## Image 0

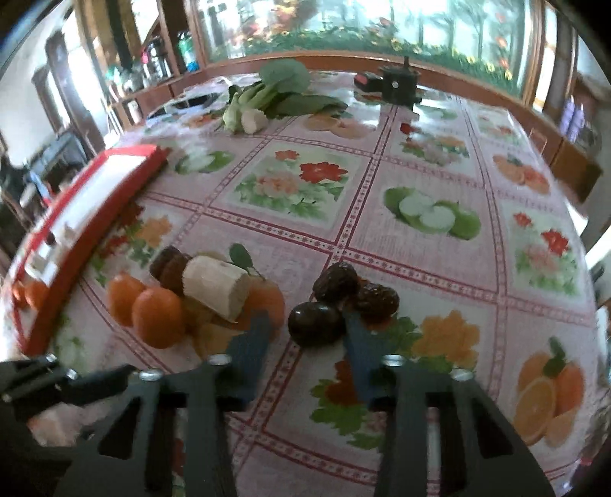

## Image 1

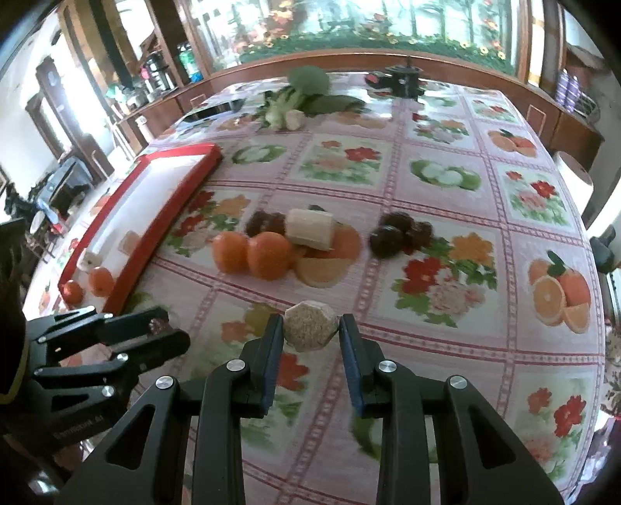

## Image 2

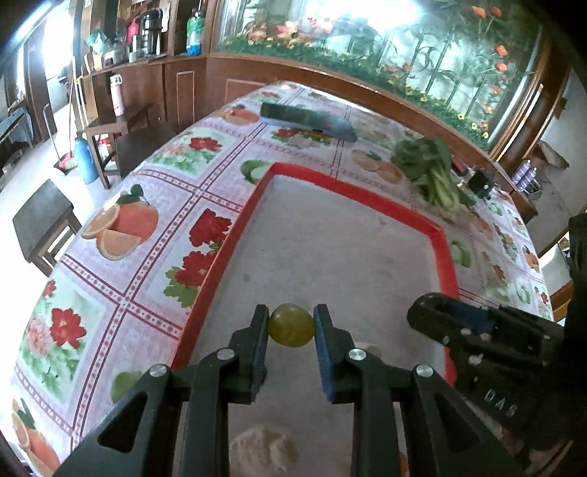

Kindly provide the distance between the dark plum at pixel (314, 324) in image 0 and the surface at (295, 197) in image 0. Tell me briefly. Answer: approx 0.109 metres
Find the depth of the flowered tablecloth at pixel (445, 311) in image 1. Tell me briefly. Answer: Estimated at 0.149 metres.
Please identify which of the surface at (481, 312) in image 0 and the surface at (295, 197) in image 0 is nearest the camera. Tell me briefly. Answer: The closer one is the surface at (481, 312) in image 0.
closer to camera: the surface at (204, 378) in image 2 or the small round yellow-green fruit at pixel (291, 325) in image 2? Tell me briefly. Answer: The surface at (204, 378) in image 2 is closest.
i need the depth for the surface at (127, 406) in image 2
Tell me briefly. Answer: Somewhere near 0.045 metres.
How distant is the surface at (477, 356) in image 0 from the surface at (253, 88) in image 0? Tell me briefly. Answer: Estimated: 0.386 metres.
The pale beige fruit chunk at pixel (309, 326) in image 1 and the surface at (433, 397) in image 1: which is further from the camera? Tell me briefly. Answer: I'd go with the pale beige fruit chunk at pixel (309, 326) in image 1.
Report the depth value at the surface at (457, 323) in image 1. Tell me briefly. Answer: Its depth is about 0.141 metres.
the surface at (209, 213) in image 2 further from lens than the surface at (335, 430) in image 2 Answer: yes
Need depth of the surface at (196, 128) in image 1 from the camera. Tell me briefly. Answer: Estimated at 0.430 metres.
